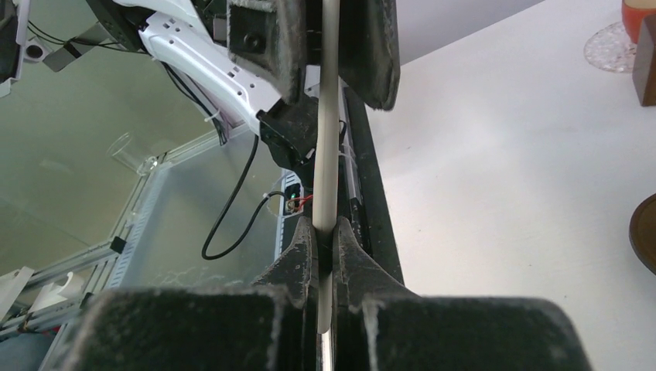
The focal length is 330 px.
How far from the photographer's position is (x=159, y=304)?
0.108ft

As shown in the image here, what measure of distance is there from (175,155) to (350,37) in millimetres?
845

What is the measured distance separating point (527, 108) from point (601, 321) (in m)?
0.28

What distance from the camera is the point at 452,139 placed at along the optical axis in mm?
463

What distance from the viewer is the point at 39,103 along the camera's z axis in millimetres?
705

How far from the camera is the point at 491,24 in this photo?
65.3cm

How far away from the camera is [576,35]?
1.582 ft

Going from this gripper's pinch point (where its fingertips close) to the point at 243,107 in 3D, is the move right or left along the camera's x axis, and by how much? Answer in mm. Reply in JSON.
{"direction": "left", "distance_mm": 107}

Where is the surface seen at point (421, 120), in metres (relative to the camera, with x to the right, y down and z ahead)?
(0.141, -0.100, 0.517)

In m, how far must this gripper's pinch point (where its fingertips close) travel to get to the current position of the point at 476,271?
0.25

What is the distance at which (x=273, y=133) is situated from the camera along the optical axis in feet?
1.35

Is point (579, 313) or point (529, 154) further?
point (529, 154)

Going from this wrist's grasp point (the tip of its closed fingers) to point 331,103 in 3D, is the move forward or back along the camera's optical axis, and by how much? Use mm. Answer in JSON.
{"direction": "back", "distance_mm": 35}

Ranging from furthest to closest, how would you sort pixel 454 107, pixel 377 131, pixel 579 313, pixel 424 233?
pixel 377 131 → pixel 454 107 → pixel 424 233 → pixel 579 313

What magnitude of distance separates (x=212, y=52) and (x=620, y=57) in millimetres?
516

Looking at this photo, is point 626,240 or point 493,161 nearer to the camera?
point 626,240

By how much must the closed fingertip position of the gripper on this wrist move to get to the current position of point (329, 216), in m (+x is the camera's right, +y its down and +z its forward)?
(0.001, -0.006, -0.029)

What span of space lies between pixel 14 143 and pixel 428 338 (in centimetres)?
93.4

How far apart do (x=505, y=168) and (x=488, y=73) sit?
0.656ft

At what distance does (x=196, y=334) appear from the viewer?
0.03 meters

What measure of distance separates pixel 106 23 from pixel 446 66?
1.675 ft

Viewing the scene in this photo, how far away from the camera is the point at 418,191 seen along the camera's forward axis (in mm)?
433

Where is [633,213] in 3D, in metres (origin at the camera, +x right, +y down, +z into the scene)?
(0.255, 0.024, 0.278)

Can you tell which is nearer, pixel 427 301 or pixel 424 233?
pixel 427 301

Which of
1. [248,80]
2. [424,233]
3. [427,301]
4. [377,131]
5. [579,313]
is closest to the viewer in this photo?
[427,301]

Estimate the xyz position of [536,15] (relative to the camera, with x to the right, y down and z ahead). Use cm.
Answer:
(34.6, -28.6, 55.5)

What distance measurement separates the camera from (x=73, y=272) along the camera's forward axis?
2.268ft
